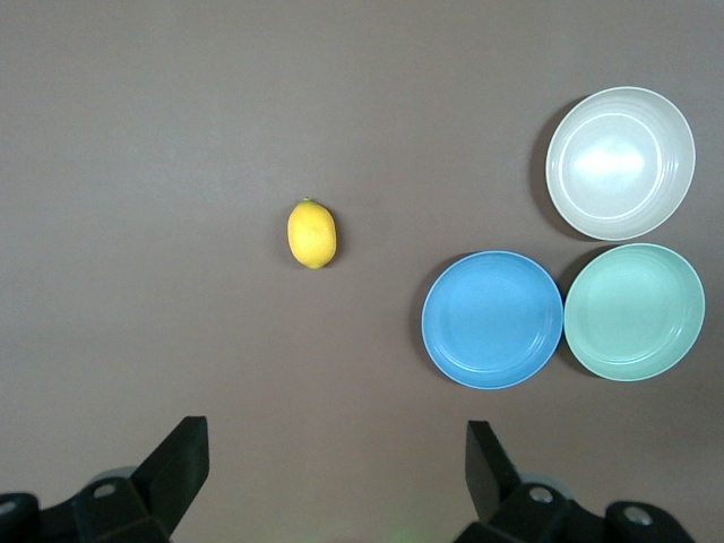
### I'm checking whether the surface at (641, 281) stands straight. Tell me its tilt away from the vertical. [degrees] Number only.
88

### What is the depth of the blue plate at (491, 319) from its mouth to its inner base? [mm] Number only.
15

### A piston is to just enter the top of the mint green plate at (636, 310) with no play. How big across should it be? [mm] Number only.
184

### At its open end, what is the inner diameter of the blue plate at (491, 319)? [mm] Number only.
186

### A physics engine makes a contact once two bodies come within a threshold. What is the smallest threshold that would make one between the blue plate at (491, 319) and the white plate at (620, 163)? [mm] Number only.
70

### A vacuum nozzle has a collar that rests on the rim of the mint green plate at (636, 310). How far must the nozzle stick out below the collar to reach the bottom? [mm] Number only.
14

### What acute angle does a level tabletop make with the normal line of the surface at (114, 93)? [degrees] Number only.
90

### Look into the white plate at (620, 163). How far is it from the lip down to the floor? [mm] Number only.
14

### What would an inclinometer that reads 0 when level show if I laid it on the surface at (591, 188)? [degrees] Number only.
1

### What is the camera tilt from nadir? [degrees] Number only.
8

